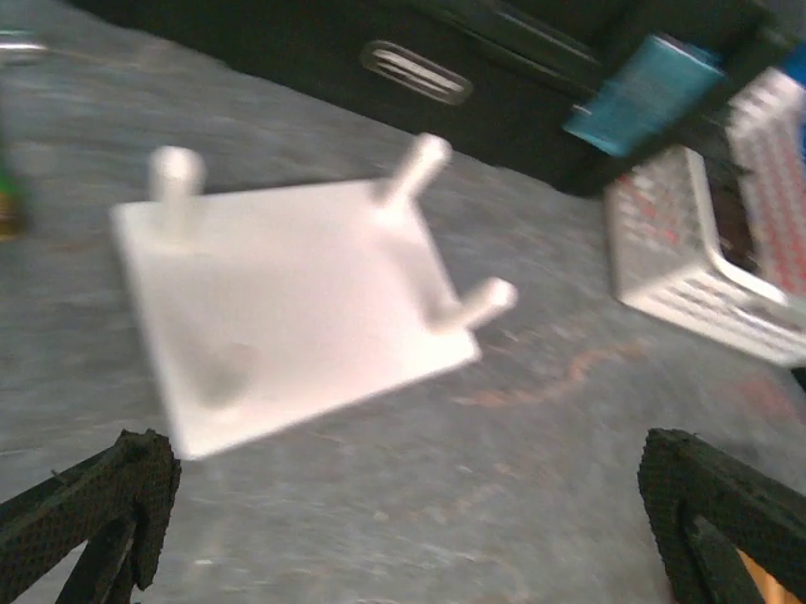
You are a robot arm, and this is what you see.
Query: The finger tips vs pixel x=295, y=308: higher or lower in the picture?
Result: lower
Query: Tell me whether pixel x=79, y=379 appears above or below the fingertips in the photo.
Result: above
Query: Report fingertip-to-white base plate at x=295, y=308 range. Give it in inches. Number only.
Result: 6.4
